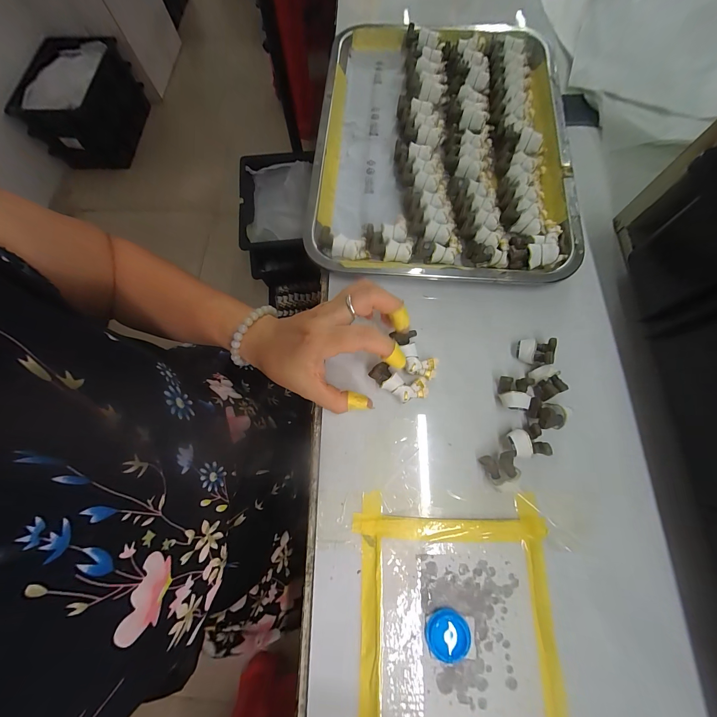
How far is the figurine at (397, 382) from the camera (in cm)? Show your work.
Edge pixels: (368, 372), (426, 396)
Actual span ≈ 5.2 cm
Span in pixels = √((426 − 368)² + (396 − 372)²) = 63 px
Focal length ≈ 300 px
Distance = focal length × actual span ÷ span in pixels = 300 × 5.2 ÷ 63 = 24.8 cm
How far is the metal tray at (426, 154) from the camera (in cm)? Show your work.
Edge pixels: (303, 229), (582, 229)
Actual span ≈ 30.5 cm
Span in pixels = 582 − 303 = 279 px
Distance = focal length × actual span ÷ span in pixels = 300 × 30.5 ÷ 279 = 32.8 cm
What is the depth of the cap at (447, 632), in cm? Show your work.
Edge pixels: (447, 607), (447, 664)
Actual span ≈ 3.9 cm
Span in pixels = 664 − 607 = 57 px
Distance = focal length × actual span ÷ span in pixels = 300 × 3.9 ÷ 57 = 20.5 cm
